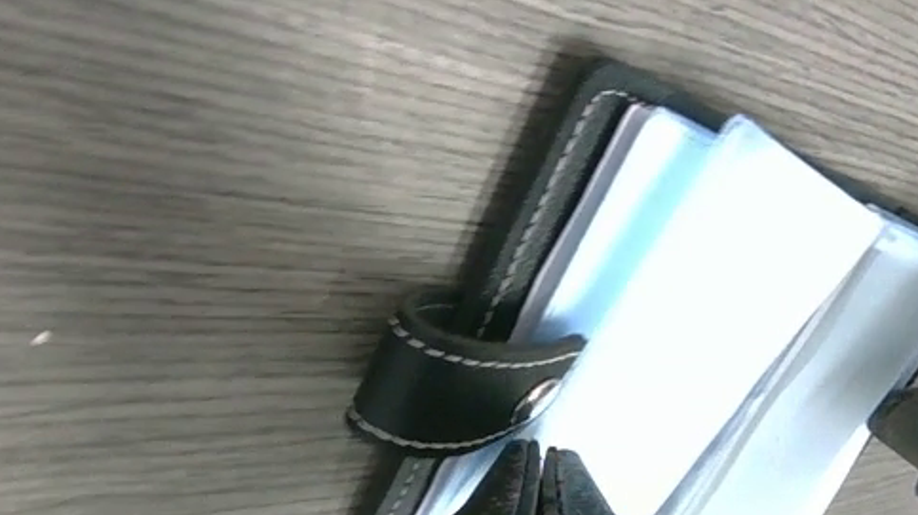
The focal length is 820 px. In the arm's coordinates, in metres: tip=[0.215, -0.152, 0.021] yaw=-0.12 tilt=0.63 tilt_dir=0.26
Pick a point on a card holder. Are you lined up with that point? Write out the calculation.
Card holder: pixel (459, 384)
Spot straight below the gripper: (508, 430)
Gap right in the image ≈ -0.016 m
Gap up in the image ≈ 0.028 m
Image right, in the arm's axes = (cos(yaw), sin(yaw)) = (cos(-0.12), sin(-0.12)) = (0.993, -0.120)
Image up, in the arm's axes = (-sin(yaw), cos(yaw)) = (0.120, 0.993)
Move = gap right × image right + gap up × image up = -0.016 × (0.993, -0.120) + 0.028 × (0.120, 0.993) = (-0.013, 0.030) m
Goal = tip + move = (0.215, -0.152) + (-0.013, 0.030) = (0.202, -0.122) m
Length of the move = √((-0.013)² + 0.030²) = 0.033 m
Lined up (within 0.02 m)? 0.033 ≥ 0.02, so no
